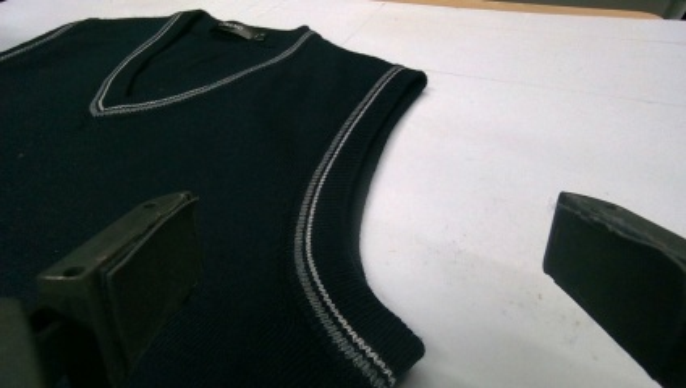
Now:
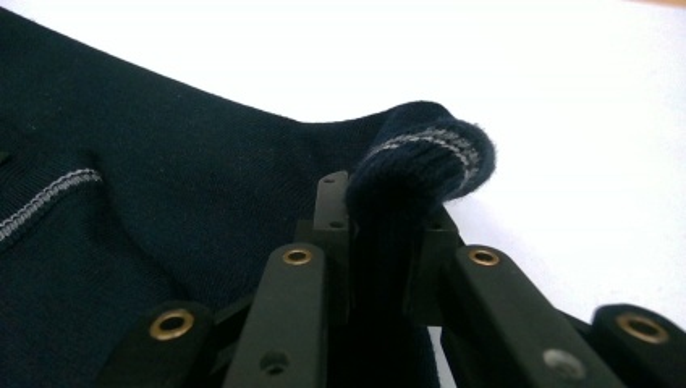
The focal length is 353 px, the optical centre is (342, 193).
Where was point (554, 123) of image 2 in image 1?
[496, 116]
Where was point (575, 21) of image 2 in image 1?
[514, 34]
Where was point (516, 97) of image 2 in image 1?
[463, 98]
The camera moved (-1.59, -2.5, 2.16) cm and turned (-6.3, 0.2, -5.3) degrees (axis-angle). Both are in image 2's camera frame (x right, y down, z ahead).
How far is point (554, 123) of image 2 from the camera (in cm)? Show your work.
Match in image 1: (496, 116)
Lens distortion: small
Without the rotation = (496, 116) rotated by (6.3, -0.2, 5.3) degrees = (507, 90)
Shift in x = 507 − 554 = -47 px
Pixels from centre = 507 − 342 = 165 px
Depth = (focal length × move right − pixels from centre × move ahead) ÷ shift = (353 × (-1.59) − 165 × 2.16) ÷ (-47) = (-561.27 − 356.4) ÷ (-47) = -917.67 ÷ (-47) = 19.5 cm
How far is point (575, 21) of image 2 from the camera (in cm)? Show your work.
Match in image 1: (514, 34)
Lens distortion: small
Without the rotation = (514, 34) rotated by (6.3, -0.2, 5.3) degrees = (539, 3)
Shift in x = 539 − 575 = -36 px
Pixels from centre = 539 − 342 = 197 px
Depth = (focal length × move right − pixels from centre × move ahead) ÷ shift = (353 × (-1.59) − 197 × 2.16) ÷ (-36) = (-561.27 − 425.52) ÷ (-36) = -986.79 ÷ (-36) = 27.4 cm
